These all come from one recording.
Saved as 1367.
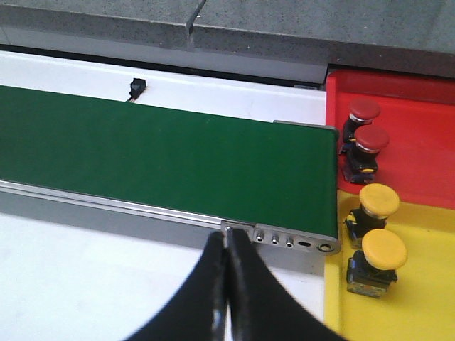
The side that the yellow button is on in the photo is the right.
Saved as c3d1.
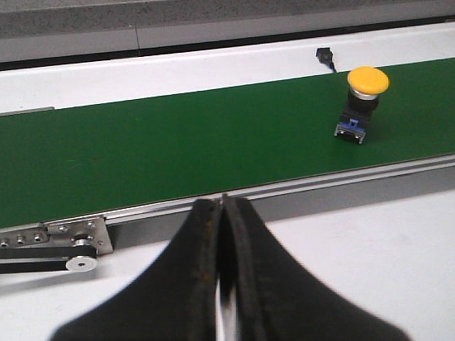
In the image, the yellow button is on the right.
